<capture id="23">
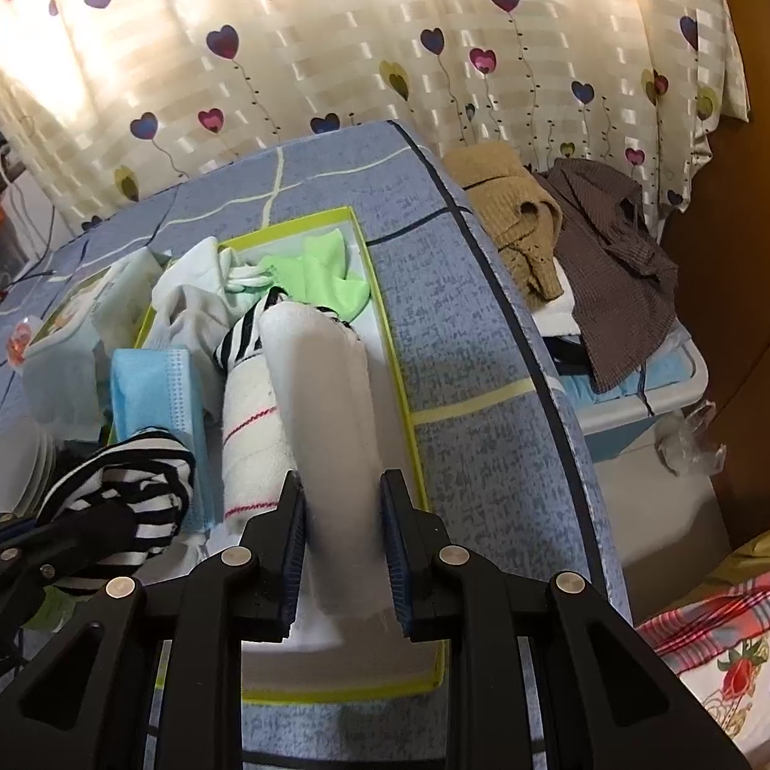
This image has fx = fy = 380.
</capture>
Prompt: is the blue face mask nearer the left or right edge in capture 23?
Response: left

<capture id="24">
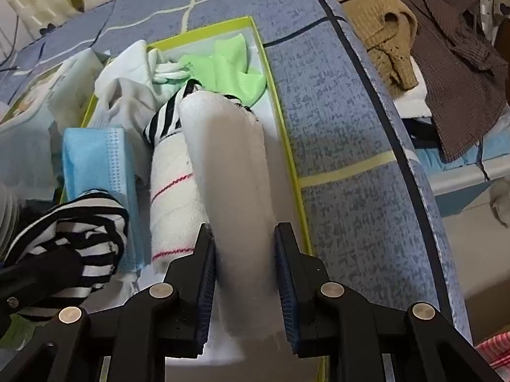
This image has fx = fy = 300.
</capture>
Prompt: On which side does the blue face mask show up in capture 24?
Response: left

